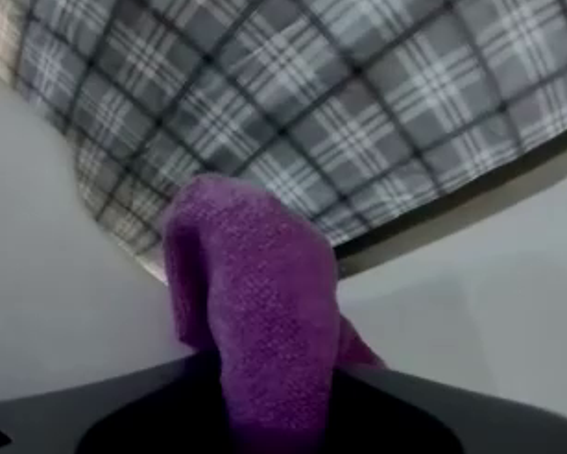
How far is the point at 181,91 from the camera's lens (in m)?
0.210

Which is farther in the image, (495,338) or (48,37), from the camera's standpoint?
(495,338)

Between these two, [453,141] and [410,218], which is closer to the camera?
[453,141]

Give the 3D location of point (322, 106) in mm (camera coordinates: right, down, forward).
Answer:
(30, -93, 203)

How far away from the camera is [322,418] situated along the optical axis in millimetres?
75

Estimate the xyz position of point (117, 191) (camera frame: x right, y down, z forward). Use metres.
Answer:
(-0.195, -0.042, 0.297)

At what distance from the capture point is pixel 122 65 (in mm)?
196

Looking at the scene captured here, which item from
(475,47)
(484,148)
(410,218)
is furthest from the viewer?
(410,218)

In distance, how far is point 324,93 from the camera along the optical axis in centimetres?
19.6

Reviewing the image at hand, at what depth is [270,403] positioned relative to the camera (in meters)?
0.071

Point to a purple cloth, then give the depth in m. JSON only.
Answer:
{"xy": [253, 303], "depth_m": 0.072}

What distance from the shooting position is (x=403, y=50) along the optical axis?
0.163 meters

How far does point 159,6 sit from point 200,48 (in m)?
0.045

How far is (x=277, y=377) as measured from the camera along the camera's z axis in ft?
0.235

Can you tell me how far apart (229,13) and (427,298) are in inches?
12.38

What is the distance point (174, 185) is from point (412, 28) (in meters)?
0.253

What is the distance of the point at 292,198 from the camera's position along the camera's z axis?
272mm
